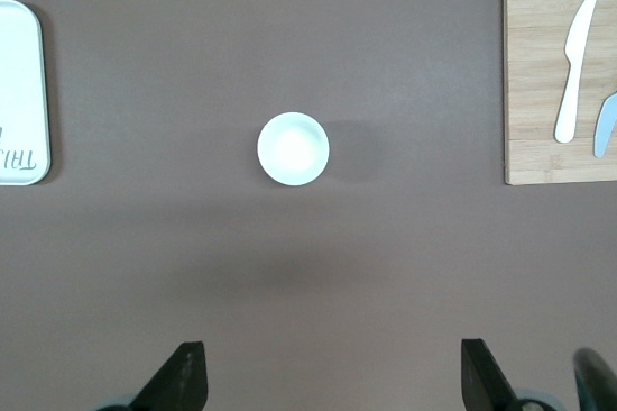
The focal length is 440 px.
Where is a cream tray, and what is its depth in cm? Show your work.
Location: (20, 85)
Opposite edges: (25, 5), (25, 185)
Span in the image = 185 − 5 = 180 px
Actual span ≈ 21.6 cm
Distance = focal length × actual span ÷ span in the image = 440 × 21.6 ÷ 180 = 52.8 cm
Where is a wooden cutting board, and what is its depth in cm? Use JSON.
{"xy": [611, 81], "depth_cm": 51.6}
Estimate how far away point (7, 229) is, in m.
0.55
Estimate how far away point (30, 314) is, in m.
0.56
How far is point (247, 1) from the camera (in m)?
0.52
